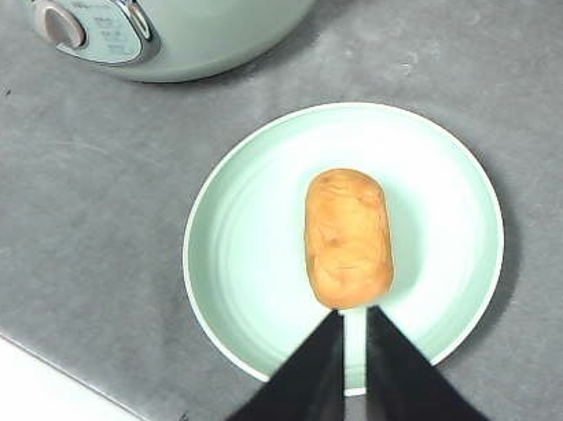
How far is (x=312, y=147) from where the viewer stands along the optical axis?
43.6 centimetres

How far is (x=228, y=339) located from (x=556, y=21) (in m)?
0.342

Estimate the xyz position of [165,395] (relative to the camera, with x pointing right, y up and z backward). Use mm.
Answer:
(-68, -110, -388)

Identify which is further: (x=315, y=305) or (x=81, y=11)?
(x=81, y=11)

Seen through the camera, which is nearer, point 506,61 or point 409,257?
point 409,257

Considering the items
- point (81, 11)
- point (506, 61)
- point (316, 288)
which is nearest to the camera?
point (316, 288)

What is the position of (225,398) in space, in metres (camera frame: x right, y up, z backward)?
(-0.032, -0.111, -0.380)

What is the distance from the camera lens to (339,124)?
1.426 ft

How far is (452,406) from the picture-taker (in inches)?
3.35

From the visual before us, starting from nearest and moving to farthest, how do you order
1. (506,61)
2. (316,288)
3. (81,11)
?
(316,288)
(81,11)
(506,61)

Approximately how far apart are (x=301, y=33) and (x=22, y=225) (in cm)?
25.4

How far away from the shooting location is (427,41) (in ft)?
1.560

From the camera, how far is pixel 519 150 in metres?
0.415

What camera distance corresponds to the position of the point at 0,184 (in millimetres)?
491

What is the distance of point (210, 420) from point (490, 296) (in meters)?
0.178

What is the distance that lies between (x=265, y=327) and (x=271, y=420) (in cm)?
30.6

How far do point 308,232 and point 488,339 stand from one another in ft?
0.408

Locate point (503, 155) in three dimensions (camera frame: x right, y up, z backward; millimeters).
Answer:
(153, 38, -416)

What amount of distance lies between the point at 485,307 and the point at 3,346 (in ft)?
0.998

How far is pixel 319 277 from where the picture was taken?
34.8 cm

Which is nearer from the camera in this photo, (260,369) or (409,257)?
(260,369)

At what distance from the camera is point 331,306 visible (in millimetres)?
355

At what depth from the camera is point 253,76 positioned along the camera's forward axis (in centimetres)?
49.4
